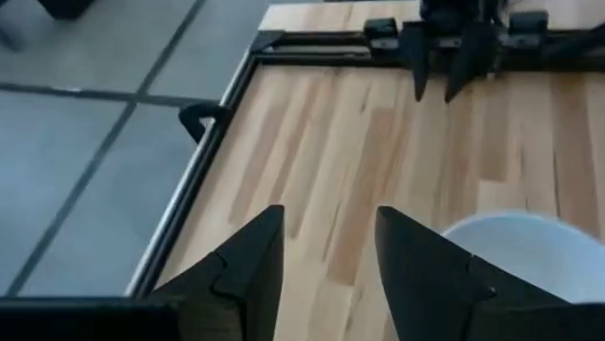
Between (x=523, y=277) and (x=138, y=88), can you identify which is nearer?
(x=523, y=277)

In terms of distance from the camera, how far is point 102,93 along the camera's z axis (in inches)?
93.85

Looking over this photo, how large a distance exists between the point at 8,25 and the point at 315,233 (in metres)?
3.843

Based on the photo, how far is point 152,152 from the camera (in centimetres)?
201.5

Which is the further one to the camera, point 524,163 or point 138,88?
point 138,88

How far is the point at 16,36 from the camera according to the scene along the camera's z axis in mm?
2998

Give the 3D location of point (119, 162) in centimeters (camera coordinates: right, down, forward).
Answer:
(-98.7, -4.5, 203.9)

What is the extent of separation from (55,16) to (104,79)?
96.5 cm

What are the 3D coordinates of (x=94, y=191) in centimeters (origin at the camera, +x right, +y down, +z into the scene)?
(-109.4, 11.0, 198.3)

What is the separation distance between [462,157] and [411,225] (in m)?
0.468

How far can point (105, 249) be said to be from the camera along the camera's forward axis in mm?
1781

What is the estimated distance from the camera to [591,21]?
577 mm

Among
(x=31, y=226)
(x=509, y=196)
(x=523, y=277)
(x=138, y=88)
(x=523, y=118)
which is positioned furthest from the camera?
(x=138, y=88)

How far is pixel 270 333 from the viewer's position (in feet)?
0.282

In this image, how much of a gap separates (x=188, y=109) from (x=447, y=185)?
1.430 feet

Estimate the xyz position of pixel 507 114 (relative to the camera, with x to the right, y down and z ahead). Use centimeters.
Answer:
(29.1, -8.0, 53.5)

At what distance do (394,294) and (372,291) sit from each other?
39.0 cm

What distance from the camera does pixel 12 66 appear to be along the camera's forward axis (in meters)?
2.803

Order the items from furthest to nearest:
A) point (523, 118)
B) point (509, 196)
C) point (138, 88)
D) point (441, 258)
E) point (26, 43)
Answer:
point (26, 43), point (138, 88), point (523, 118), point (509, 196), point (441, 258)

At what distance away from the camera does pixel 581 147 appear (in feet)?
1.589

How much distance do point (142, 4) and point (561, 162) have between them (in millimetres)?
3032

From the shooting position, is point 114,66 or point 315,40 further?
point 114,66

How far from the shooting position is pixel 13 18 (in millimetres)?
3170
